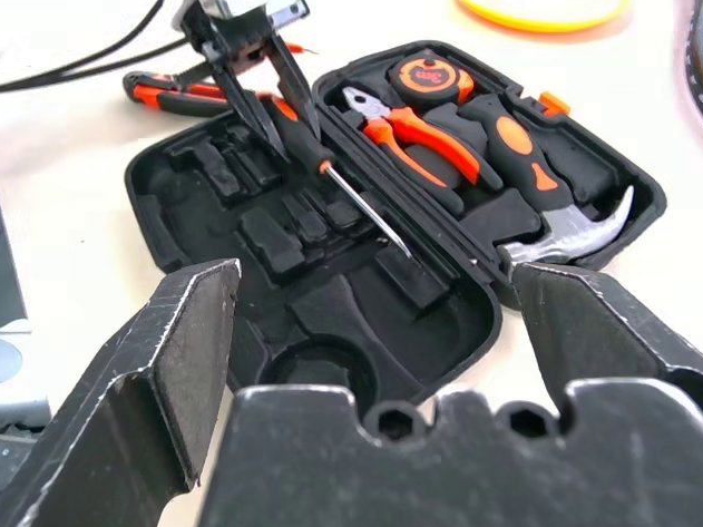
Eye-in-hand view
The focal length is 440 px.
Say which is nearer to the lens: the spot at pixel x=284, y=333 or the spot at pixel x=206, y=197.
The spot at pixel x=284, y=333

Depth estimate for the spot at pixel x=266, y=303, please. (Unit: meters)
0.255 m

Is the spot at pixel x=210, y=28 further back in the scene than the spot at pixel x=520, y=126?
No

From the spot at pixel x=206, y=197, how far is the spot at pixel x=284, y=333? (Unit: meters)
0.124 m

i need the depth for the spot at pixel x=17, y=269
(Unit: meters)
0.281 m

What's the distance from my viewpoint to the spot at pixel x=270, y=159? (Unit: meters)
0.313 m

